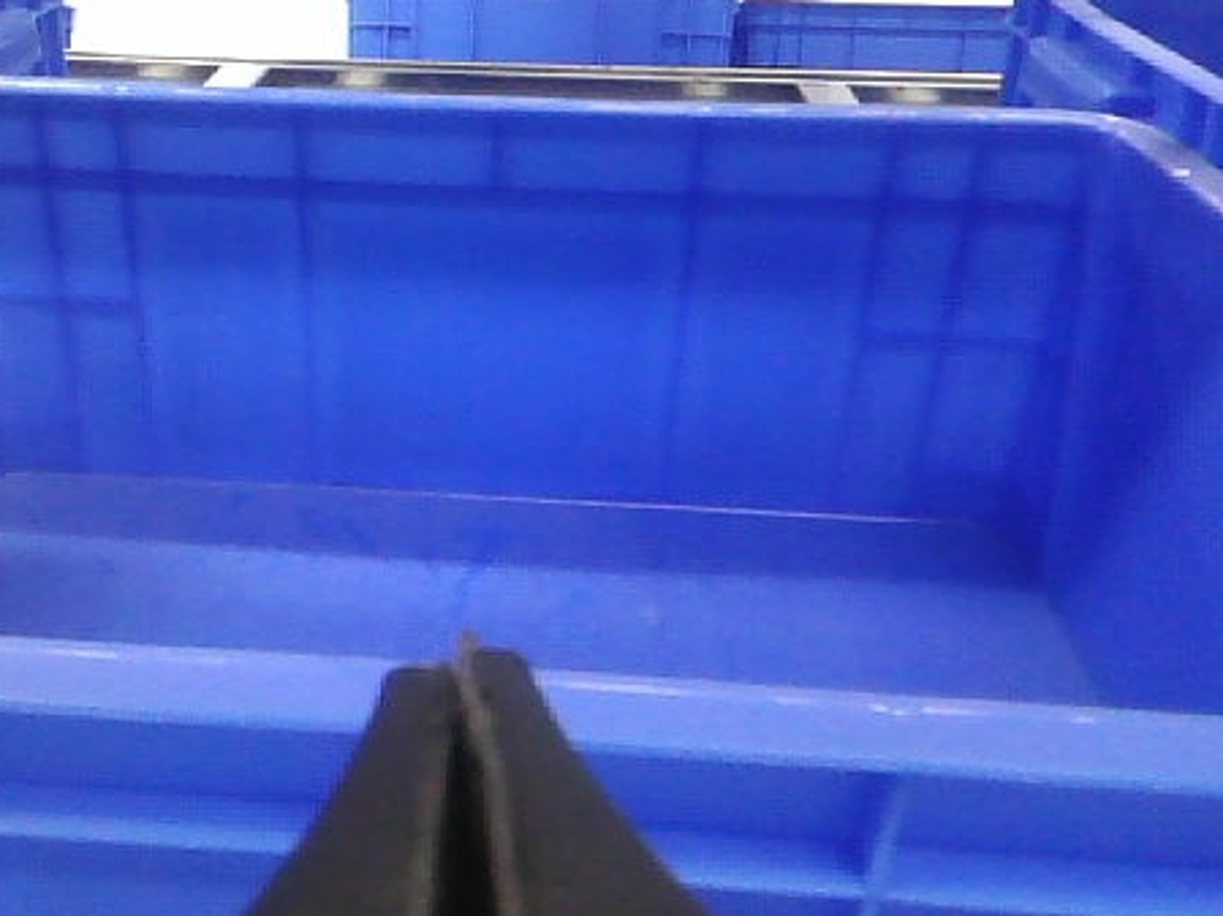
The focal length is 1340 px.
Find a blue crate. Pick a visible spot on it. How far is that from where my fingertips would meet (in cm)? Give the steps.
Where the fingertips would meet: pixel (466, 760), depth ≈ 11.7 cm
Blue crate: pixel (430, 4), depth ≈ 149.2 cm
Forward = object depth − fingertip depth = 149.2 − 11.7 = 137.5 cm
Right of the fingertips ≈ -0.5 cm
Down from the fingertips ≈ -46.5 cm
Total distance = √(forward² + right² + down²) = √(137.5² + (-0.5)² + (-46.5)²) = 145.2 cm
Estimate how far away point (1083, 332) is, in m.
0.46
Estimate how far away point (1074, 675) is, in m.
0.44
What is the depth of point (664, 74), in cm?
115.0
